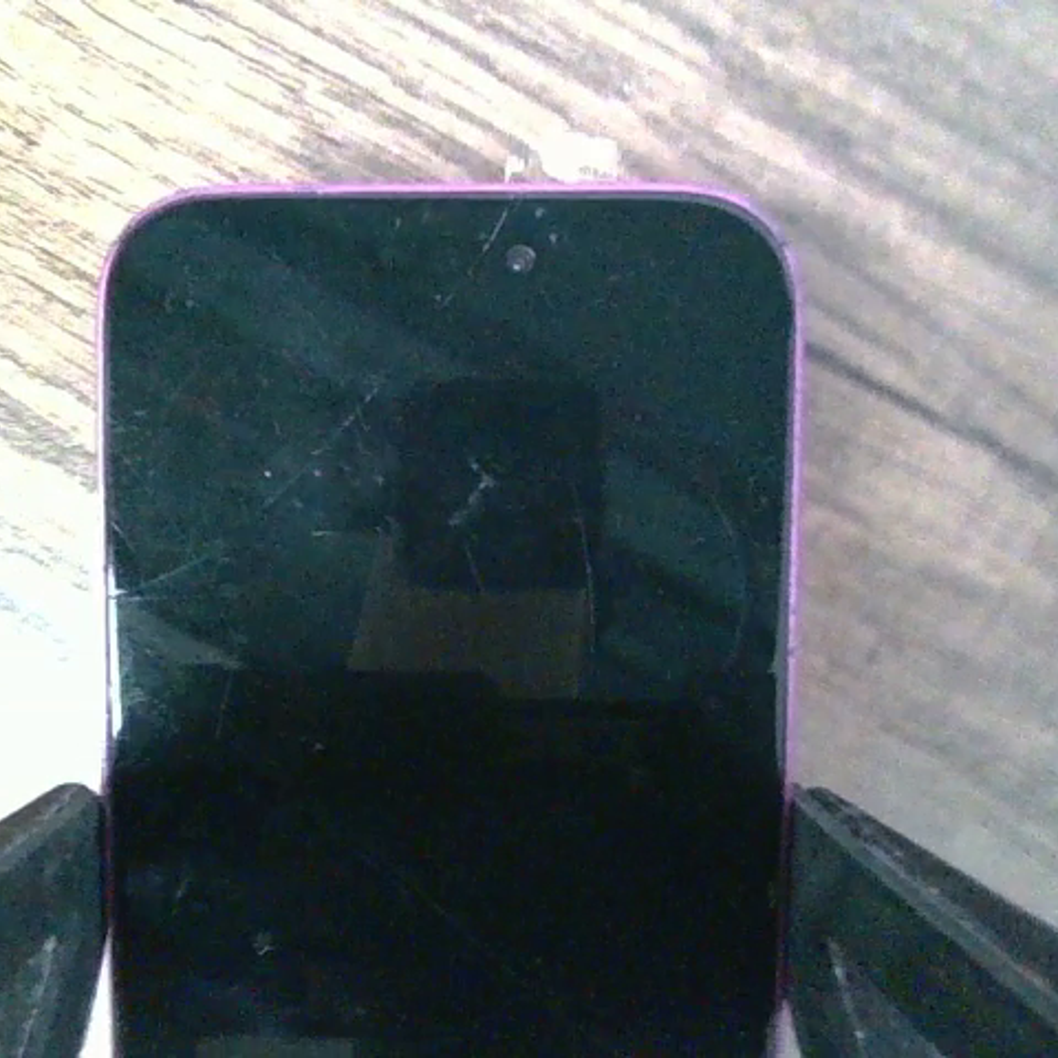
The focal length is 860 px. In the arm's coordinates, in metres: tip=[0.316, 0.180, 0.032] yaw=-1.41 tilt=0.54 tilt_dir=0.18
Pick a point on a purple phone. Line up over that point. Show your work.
Purple phone: at (446, 616)
Where the gripper would land: (441, 839)
Error right in the picture ≈ 0.000 m
Error up in the picture ≈ 0.024 m
Picture right, in the arm's axes = (cos(yaw), sin(yaw)) = (cos(-1.41), sin(-1.41)) = (0.160, -0.987)
Picture up, in the arm's axes = (-sin(yaw), cos(yaw)) = (0.987, 0.160)
Move = error right × picture right + error up × picture up = 0.000 × (0.160, -0.987) + 0.024 × (0.987, 0.160) = (0.024, 0.004) m
Target = tip + move = (0.316, 0.180) + (0.024, 0.004) = (0.340, 0.184) m
Distance to move = √(0.024² + 0.004²) = 0.024 m
Lined up to begin with (within 0.02 m)? 0.024 ≥ 0.02, so no
